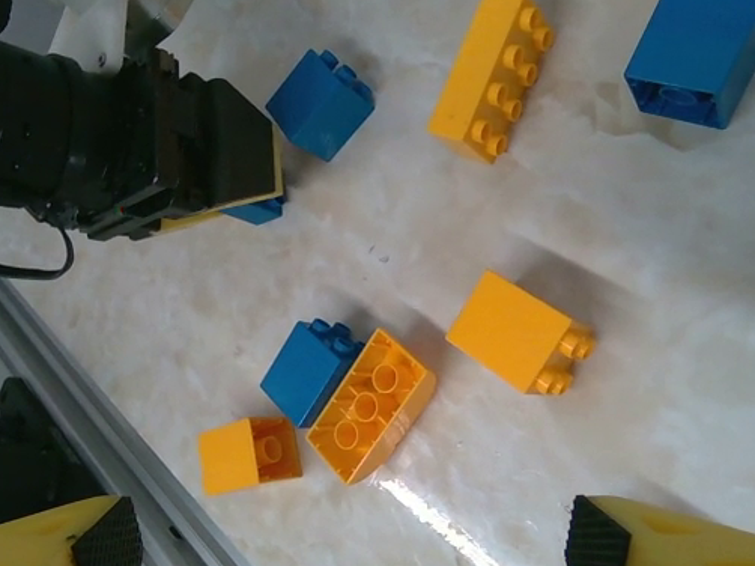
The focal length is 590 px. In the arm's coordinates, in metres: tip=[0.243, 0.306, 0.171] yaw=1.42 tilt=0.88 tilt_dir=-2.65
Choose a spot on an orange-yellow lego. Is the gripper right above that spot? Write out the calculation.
Orange-yellow lego: pixel (507, 41)
Spot straight below the gripper: (606, 469)
Gap right in the image ≈ -0.013 m
Gap up in the image ≈ 0.166 m
Image right, in the arm's axes = (cos(yaw), sin(yaw)) = (cos(1.42), sin(1.42)) = (0.150, 0.989)
Image up, in the arm's axes = (-sin(yaw), cos(yaw)) = (-0.989, 0.150)
Move = gap right · image right + gap up · image up = -0.013 · (0.150, 0.989) + 0.166 · (-0.989, 0.150) = (-0.166, 0.012) m
Target = tip + move = (0.243, 0.306) + (-0.166, 0.012) = (0.077, 0.318) m
Length of the move = √((-0.166)² + 0.012²) = 0.166 m
Lined up (within 0.02 m)? 0.166 ≥ 0.02, so no
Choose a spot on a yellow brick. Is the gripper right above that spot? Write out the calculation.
Yellow brick: pixel (521, 337)
Spot straight below the gripper: (606, 469)
Gap right in the image ≈ -0.017 m
Gap up in the image ≈ 0.048 m
Image right, in the arm's axes = (cos(yaw), sin(yaw)) = (cos(1.42), sin(1.42)) = (0.150, 0.989)
Image up, in the arm's axes = (-sin(yaw), cos(yaw)) = (-0.989, 0.150)
Move = gap right · image right + gap up · image up = -0.017 · (0.150, 0.989) + 0.048 · (-0.989, 0.150) = (-0.050, -0.010) m
Target = tip + move = (0.243, 0.306) + (-0.050, -0.010) = (0.193, 0.296) m
Length of the move = √((-0.050)² + (-0.010)²) = 0.051 m
Lined up (within 0.02 m)? 0.051 ≥ 0.02, so no
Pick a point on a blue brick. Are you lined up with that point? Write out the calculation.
Blue brick: pixel (710, 29)
Spot straight below the gripper: (606, 469)
Gap right in the image ≈ 0.054 m
Gap up in the image ≈ 0.142 m
Image right, in the arm's axes = (cos(yaw), sin(yaw)) = (cos(1.42), sin(1.42)) = (0.150, 0.989)
Image up, in the arm's axes = (-sin(yaw), cos(yaw)) = (-0.989, 0.150)
Move = gap right · image right + gap up · image up = 0.054 · (0.150, 0.989) + 0.142 · (-0.989, 0.150) = (-0.132, 0.075) m
Target = tip + move = (0.243, 0.306) + (-0.132, 0.075) = (0.111, 0.381) m
Length of the move = √((-0.132)² + 0.075²) = 0.152 m
Lined up (within 0.02 m)? 0.152 ≥ 0.02, so no
